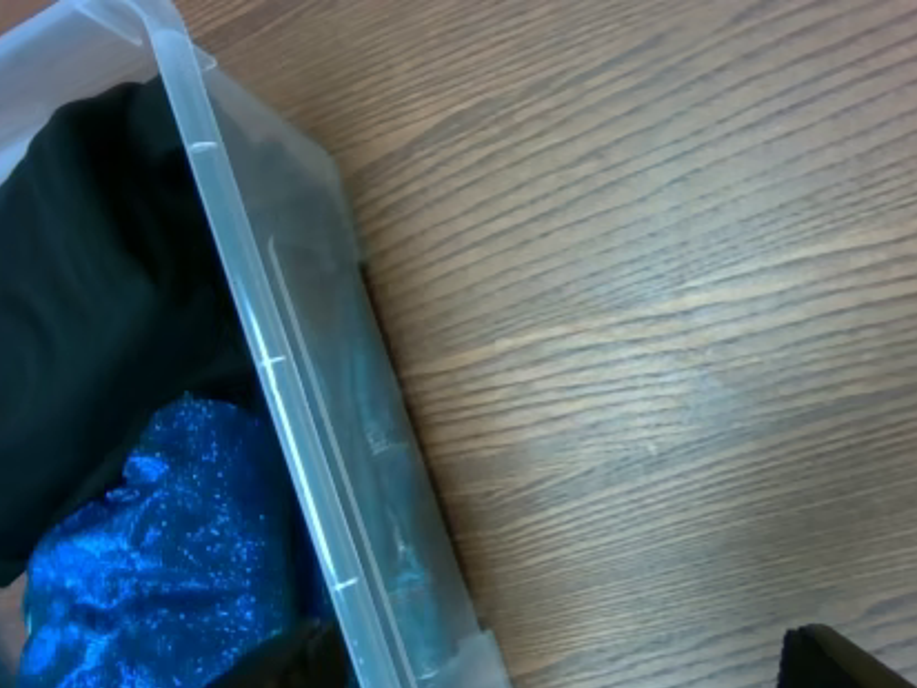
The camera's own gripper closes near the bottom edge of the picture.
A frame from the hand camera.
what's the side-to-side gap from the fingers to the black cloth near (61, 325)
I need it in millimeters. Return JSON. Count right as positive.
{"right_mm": -181}
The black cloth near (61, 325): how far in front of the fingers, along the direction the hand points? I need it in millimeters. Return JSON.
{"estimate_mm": 172}
